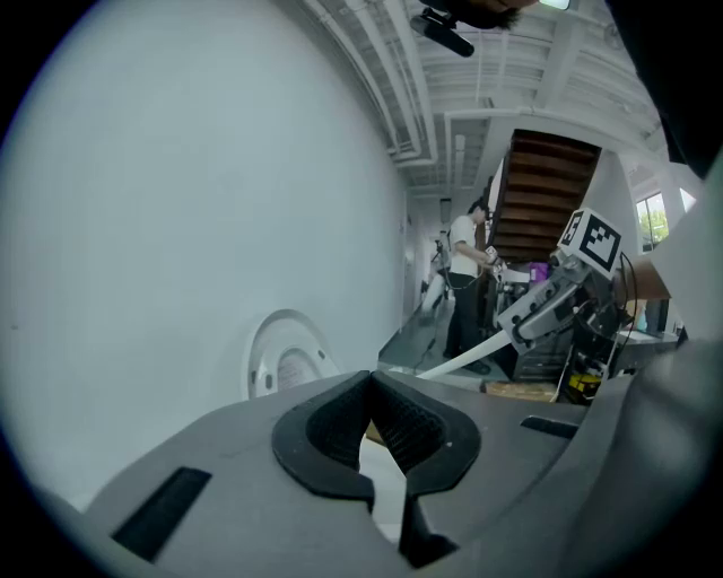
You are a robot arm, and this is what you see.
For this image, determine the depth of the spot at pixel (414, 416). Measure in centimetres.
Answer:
about 6.8 cm
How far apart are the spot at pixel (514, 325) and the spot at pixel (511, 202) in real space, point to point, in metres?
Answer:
about 2.759 m
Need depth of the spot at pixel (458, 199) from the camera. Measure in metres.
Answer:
about 2.832 m
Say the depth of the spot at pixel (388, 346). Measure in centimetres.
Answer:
about 194.7 cm
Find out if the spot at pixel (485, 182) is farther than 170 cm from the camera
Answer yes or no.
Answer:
yes
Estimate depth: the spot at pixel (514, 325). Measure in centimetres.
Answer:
about 18.1 cm
